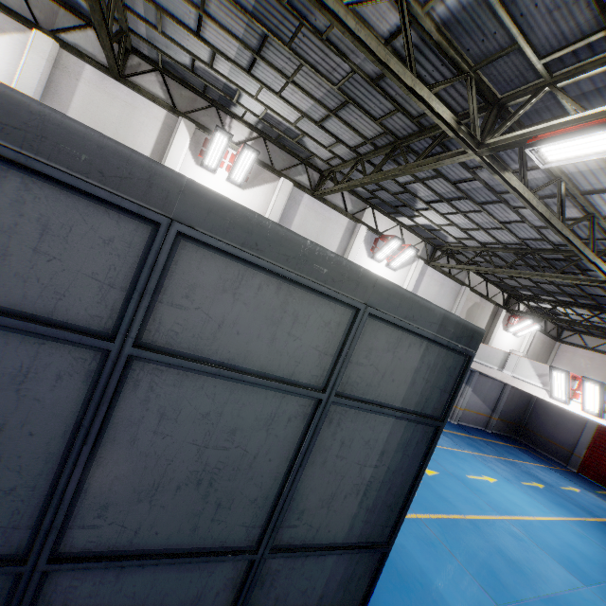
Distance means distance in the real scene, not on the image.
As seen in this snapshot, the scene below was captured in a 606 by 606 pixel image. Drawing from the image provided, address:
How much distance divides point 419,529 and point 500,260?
499 inches

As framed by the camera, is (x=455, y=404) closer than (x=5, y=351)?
No

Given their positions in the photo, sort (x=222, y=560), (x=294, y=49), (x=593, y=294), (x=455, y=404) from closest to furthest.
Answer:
(x=222, y=560) → (x=294, y=49) → (x=593, y=294) → (x=455, y=404)

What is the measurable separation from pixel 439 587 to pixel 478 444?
538 inches

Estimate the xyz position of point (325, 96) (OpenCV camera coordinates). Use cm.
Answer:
(60, -555, 813)

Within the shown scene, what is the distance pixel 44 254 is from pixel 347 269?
2402 millimetres

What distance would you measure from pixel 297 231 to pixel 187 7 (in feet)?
24.4

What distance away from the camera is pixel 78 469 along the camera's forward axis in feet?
7.75

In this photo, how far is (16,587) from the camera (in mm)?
2402

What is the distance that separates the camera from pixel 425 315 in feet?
11.7

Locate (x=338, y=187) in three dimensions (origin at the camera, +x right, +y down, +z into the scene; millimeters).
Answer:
(1294, -4226, 11039)

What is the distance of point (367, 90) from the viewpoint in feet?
24.0

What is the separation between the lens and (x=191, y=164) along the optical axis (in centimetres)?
1081

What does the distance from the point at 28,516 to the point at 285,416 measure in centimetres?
214

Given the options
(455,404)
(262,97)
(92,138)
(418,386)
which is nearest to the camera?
(92,138)

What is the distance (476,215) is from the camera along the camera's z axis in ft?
36.9

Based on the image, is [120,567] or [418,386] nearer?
[120,567]

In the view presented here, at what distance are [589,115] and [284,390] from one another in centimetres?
594

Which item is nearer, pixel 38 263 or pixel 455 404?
pixel 38 263

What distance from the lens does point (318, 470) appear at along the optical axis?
3.43 meters

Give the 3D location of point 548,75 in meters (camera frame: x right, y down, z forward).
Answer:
(4.20, -3.90, 5.18)

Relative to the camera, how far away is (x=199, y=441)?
278 cm

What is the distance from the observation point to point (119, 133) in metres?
9.80
